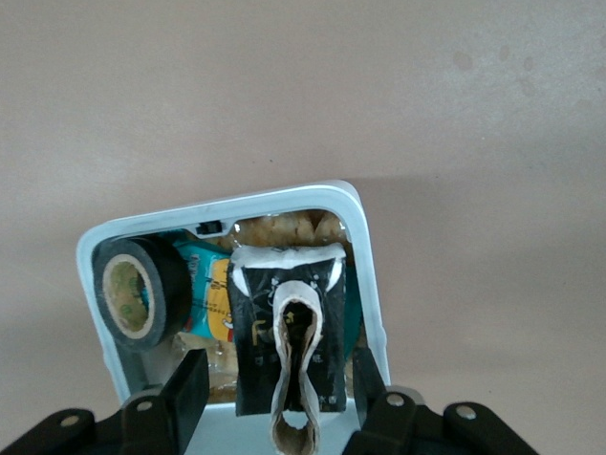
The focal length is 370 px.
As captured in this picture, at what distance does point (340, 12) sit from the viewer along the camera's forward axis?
25.9 centimetres

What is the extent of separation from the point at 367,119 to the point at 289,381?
0.626ft

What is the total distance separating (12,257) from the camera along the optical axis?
34.0 centimetres

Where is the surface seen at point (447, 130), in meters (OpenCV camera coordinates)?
(0.104, -0.070, 0.264)

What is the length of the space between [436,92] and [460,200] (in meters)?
0.08

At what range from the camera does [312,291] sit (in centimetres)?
15.8

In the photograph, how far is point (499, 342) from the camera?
0.29m

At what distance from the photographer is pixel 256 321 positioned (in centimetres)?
16.3

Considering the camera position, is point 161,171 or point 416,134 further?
point 161,171

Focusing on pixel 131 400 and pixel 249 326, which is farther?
pixel 249 326

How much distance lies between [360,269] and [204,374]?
8.2 cm

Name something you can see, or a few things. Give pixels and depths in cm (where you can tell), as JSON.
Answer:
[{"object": "tan rubber band", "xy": [299, 381]}, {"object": "black tape roll", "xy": [135, 289], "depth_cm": 19.7}, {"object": "black snack wrapper", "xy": [253, 334], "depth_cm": 16.4}]

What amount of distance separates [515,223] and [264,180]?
191mm

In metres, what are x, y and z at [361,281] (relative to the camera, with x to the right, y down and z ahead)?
(0.028, 0.025, 0.173)

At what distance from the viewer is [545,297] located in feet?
0.91

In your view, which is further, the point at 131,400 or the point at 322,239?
the point at 322,239

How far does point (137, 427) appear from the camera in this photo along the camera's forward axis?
101mm

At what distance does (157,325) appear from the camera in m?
0.18
